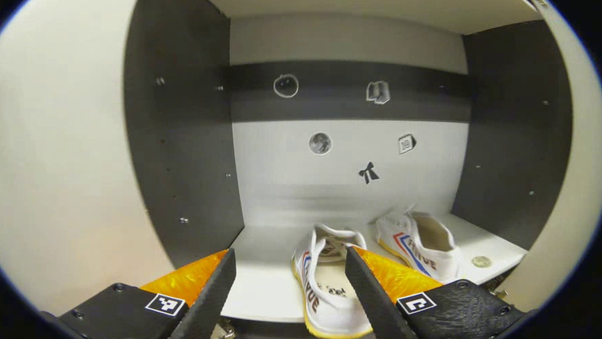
I'd like the distance from the camera to the point at (x=279, y=63).
about 329 millimeters
Depth estimate for the point at (x=279, y=118), please.
about 364 millimeters
Can you tell me whether the point at (x=331, y=141) or the point at (x=310, y=297) is closer to the camera?
the point at (x=310, y=297)
Please determine whether the point at (x=223, y=224) is closer to the camera than the point at (x=202, y=154).
nope
